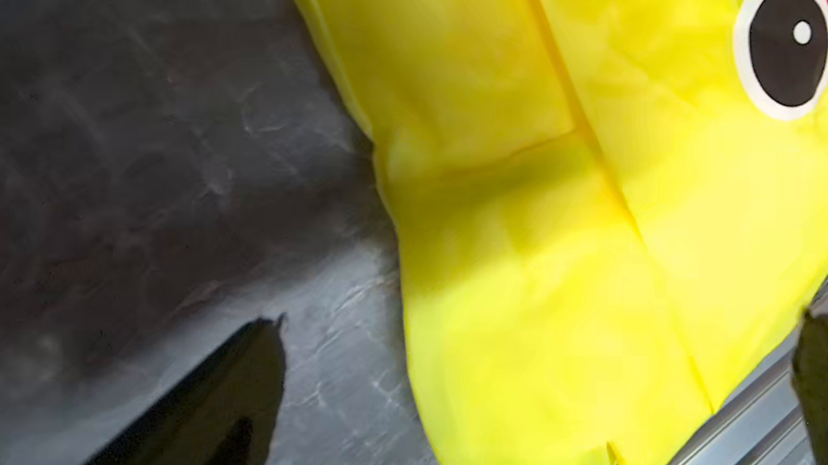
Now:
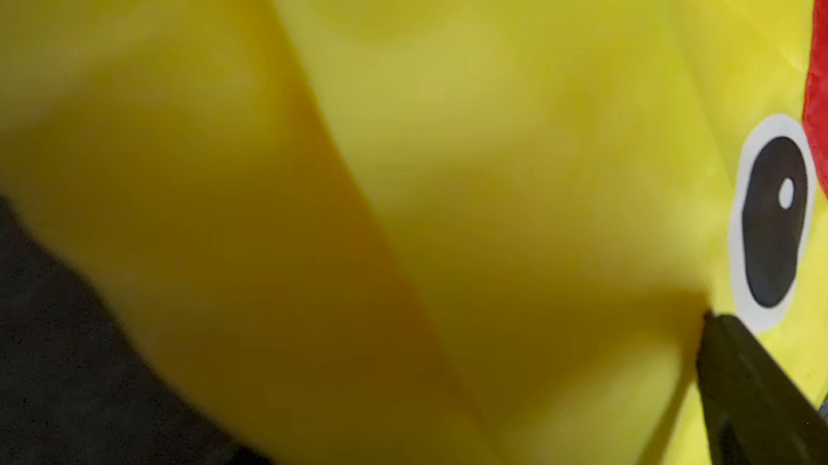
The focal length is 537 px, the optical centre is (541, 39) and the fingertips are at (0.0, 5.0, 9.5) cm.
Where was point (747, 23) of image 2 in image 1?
out of view
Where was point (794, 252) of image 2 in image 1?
[814, 82]
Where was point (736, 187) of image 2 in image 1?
[744, 6]
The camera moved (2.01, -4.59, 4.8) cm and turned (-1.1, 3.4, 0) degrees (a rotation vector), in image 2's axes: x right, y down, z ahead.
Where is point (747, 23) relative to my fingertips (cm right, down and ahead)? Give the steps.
Match in image 1: out of view, so can't triangulate
Depth by eye ≈ 11.4 cm
Right of the camera = (x − centre x) × depth / focal length = (747 − 541) × 11.4 / 537 = 4.4 cm
Down from the camera = (y − centre y) × depth / focal length = (23 − 39) × 11.4 / 537 = -0.3 cm
Offset = (right, down, depth) − fingertips = (4.4, -0.3, 11.4) − (0.0, 5.0, 9.5) = (4.4, -5.3, 1.9) cm
Would closing now pinch that exact spot? no
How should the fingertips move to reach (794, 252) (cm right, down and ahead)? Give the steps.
Match in image 1: (814, 82)
Lens distortion: small
With the camera's turn undone = (814, 82) rotated by (1.1, -3.4, 0) degrees = (775, 71)
Shift in y = 71 − 252 = -181 px
Pixels from centre = 71 − 39 = 32 px
Depth = (focal length × move down − pixels from centre × move ahead) / shift = (537 × (-4.59) − 32 × 4.8) / (-181) = (-2464.83 − 153.6) / (-181) = -2618.43 / (-181) = 14.5 cm
Right of the camera ≈ 6.8 cm
Down from the camera ≈ 5.4 cm
Offset = (right, down, depth) − fingertips = (6.8, 5.4, 14.5) − (0.0, 5.0, 9.5) = (6.8, 0.4, 5.0) cm
Would closing now pinch that exact spot? no
